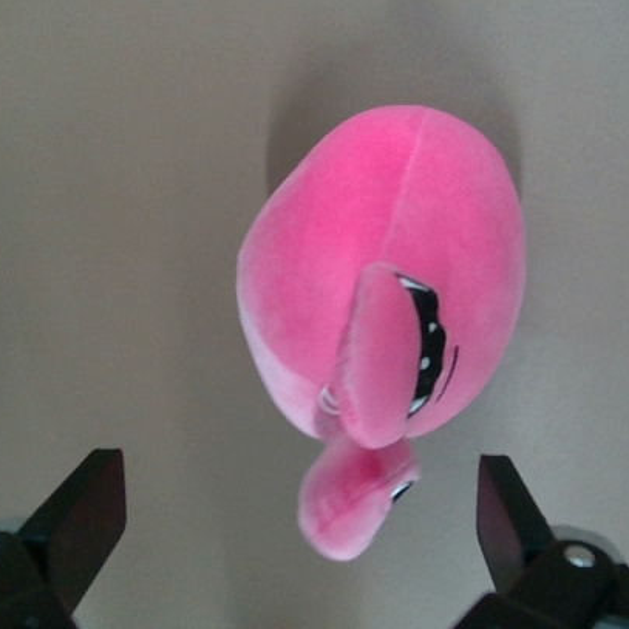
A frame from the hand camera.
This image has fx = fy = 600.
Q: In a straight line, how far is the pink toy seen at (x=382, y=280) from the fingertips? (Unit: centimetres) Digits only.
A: 7.2
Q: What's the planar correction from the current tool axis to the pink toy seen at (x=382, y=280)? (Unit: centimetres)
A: right: 2.4, then up: 5.3
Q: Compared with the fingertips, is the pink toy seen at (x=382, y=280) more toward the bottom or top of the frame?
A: top
